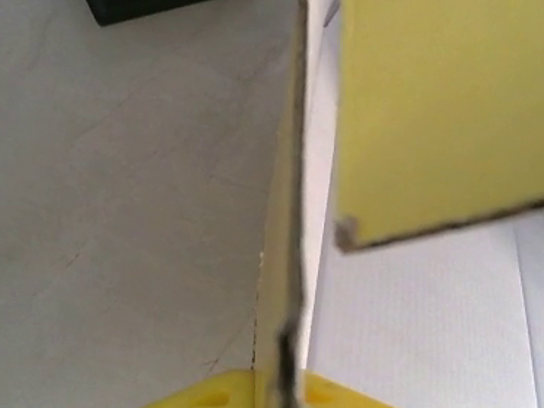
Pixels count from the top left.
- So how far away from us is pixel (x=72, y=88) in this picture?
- Approximately 28.8 centimetres
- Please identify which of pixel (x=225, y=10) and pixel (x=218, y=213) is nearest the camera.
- Pixel (x=218, y=213)
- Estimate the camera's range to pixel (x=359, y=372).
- Approximately 27.1 centimetres
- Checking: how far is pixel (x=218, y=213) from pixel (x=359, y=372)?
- Approximately 10.2 centimetres
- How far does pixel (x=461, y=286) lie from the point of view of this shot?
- Approximately 30.9 centimetres
